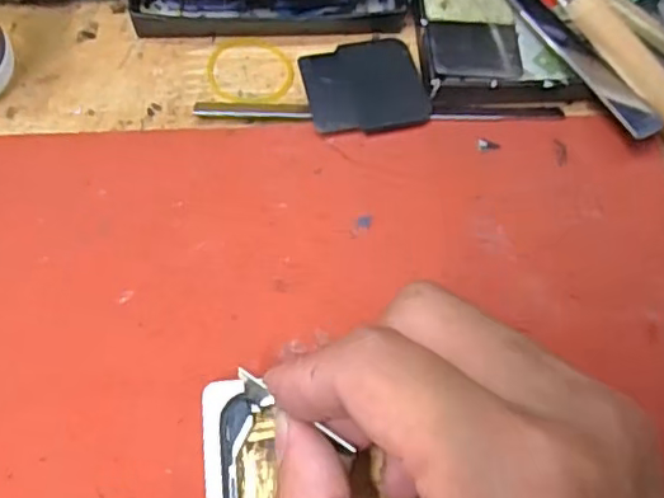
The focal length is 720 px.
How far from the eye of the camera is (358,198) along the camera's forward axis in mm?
243

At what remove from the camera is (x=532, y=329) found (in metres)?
0.237

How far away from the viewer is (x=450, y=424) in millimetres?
142

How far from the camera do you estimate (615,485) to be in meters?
0.139

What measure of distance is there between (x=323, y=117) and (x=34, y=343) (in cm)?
11.9

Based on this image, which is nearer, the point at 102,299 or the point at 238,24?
the point at 102,299

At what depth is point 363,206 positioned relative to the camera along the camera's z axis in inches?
9.56

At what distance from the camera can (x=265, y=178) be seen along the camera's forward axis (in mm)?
243

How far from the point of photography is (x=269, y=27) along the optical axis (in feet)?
0.866

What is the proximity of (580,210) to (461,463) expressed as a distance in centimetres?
13.8

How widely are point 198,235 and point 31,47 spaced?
0.311ft

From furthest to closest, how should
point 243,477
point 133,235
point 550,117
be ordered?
point 550,117 > point 133,235 > point 243,477

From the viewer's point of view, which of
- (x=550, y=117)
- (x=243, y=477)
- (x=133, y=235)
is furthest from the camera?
(x=550, y=117)

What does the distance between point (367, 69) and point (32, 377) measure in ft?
0.496

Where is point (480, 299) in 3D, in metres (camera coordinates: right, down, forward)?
(0.049, 0.016, 0.239)

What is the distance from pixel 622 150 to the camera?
25.8cm

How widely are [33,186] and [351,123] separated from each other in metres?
0.108

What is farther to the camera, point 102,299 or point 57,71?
point 57,71

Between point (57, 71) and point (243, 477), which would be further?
point (57, 71)

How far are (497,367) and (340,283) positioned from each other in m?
0.084

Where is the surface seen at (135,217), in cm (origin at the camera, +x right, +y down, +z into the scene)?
(-6.5, -1.0, 23.4)

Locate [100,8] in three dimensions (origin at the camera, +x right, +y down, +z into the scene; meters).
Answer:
(-0.085, -0.088, 0.260)

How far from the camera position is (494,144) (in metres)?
0.254
